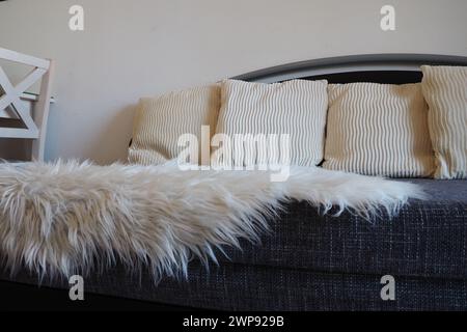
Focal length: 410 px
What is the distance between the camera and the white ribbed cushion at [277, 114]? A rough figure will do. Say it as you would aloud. one hundred fifty-three centimetres
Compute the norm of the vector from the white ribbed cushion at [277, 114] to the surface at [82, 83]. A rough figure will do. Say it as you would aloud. one hundred three centimetres
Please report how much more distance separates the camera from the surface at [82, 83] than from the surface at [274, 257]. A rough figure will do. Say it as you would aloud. one hundred one centimetres
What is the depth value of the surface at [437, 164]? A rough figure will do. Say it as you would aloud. one hundred thirty-five centimetres
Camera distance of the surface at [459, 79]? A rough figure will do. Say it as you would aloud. one hundred thirty-seven centimetres
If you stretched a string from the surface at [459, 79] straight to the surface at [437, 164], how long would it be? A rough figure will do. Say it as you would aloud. thirty centimetres
